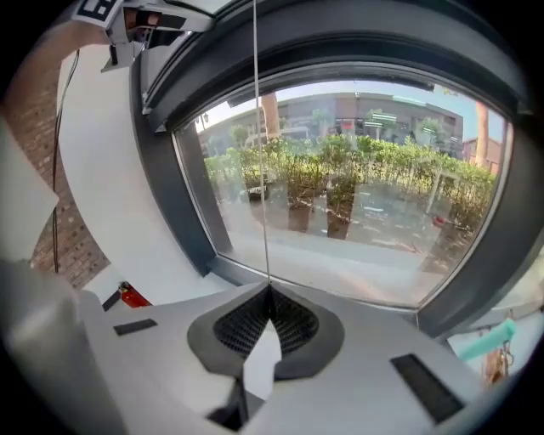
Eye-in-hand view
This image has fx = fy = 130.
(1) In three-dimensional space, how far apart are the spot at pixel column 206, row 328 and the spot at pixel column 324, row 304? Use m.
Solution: 0.067 metres
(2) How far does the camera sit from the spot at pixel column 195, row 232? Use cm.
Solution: 48.6 centimetres
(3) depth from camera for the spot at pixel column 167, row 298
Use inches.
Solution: 16.3 inches
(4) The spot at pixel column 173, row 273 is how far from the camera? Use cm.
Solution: 44.6 centimetres
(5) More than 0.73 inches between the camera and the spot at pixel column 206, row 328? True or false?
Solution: true
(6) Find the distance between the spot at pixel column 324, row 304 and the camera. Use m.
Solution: 0.068 metres
